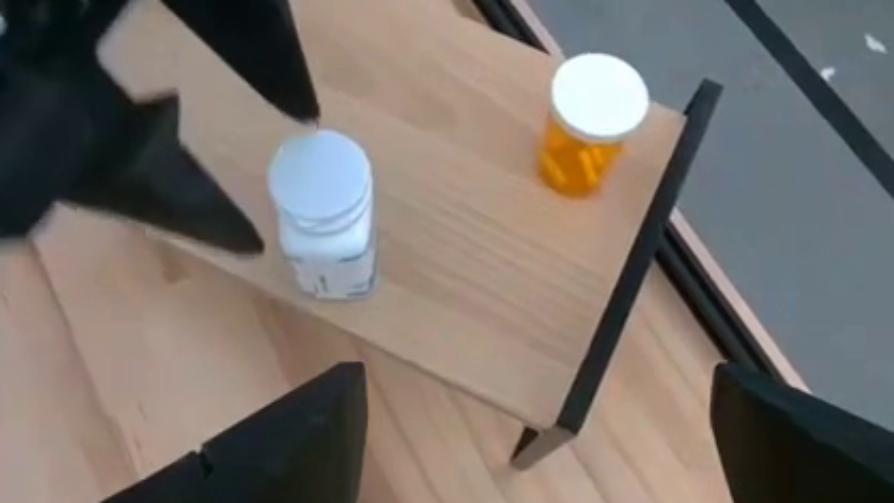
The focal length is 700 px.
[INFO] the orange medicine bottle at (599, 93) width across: 3.8 cm
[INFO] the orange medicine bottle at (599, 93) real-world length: 7.3 cm
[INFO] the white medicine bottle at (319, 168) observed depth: 27.0 cm
